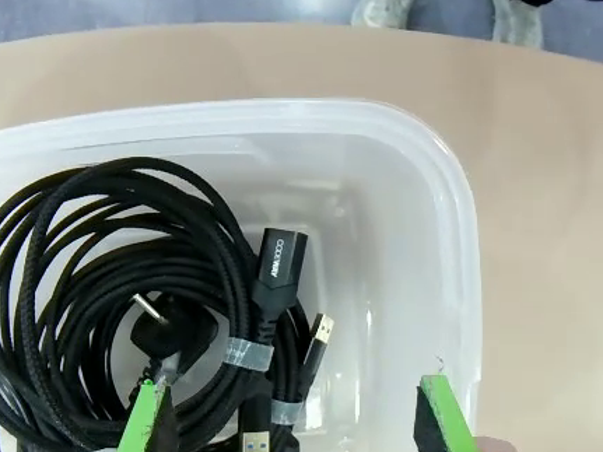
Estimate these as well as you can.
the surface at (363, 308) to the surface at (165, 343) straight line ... 9.9 cm.
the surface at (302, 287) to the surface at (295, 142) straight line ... 10.0 cm.
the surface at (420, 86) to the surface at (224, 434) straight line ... 20.4 cm.
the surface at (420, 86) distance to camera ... 25.4 cm.
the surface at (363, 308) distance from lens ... 25.3 cm.
